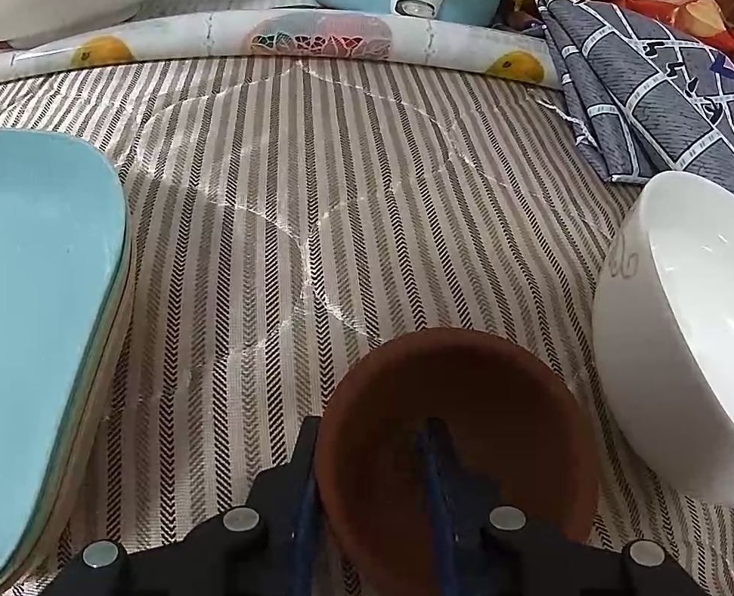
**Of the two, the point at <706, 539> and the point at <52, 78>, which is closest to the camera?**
The point at <706, 539>.

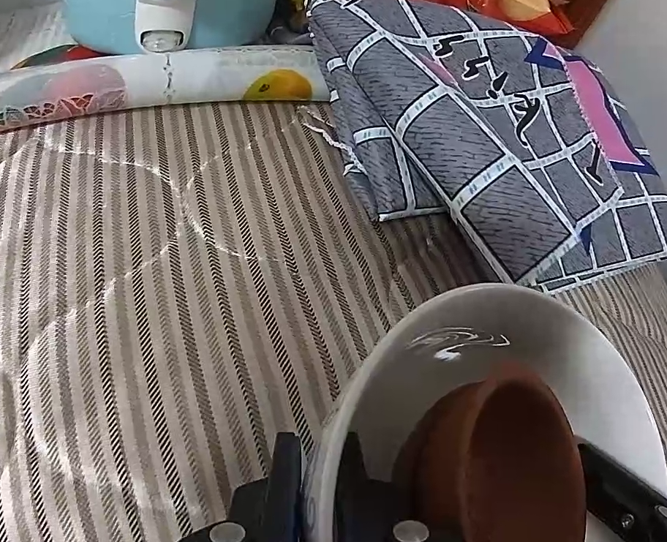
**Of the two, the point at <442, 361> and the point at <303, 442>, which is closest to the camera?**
The point at <442, 361>.

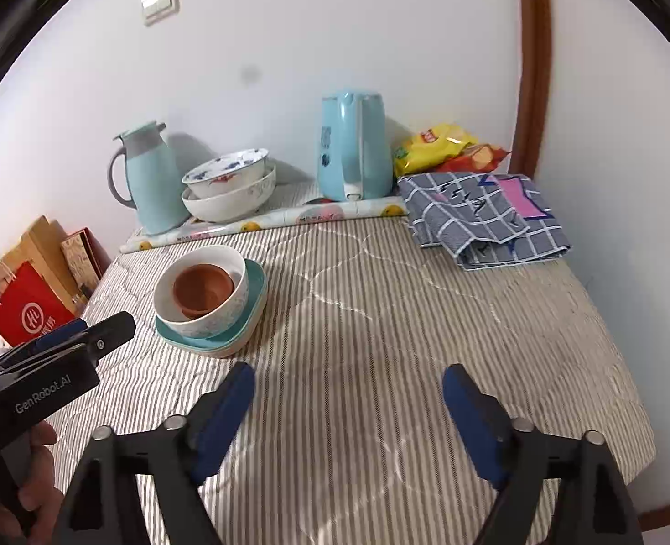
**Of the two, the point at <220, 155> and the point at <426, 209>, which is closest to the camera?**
The point at <426, 209>.

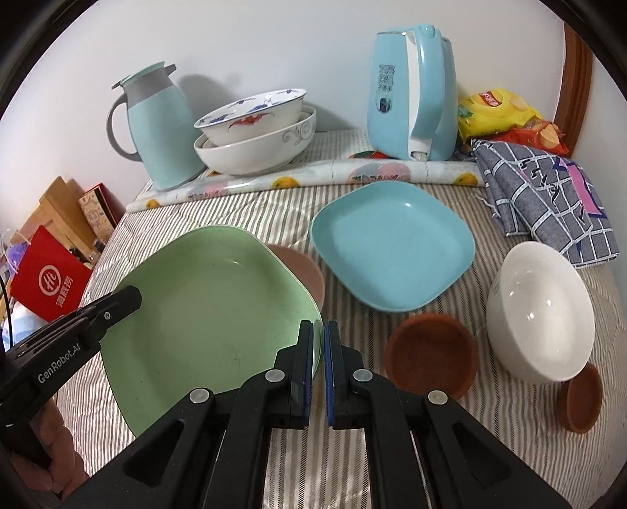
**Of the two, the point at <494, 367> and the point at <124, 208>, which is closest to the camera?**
The point at <494, 367>.

